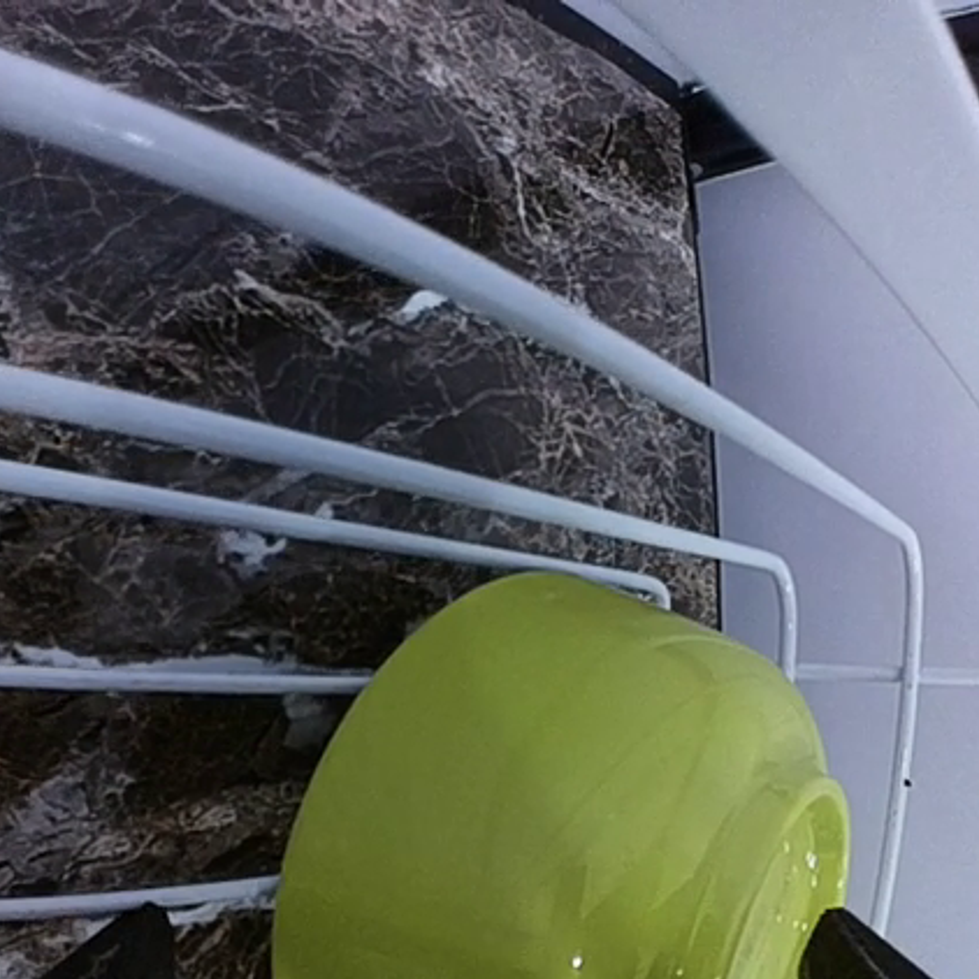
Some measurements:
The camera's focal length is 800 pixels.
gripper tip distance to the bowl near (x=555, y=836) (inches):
0.8
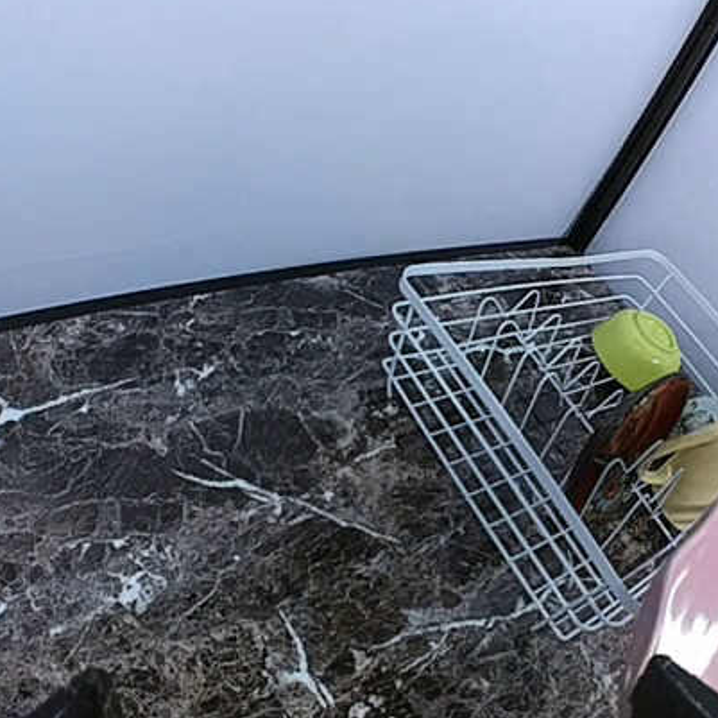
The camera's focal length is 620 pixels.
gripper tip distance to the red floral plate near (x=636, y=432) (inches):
16.2
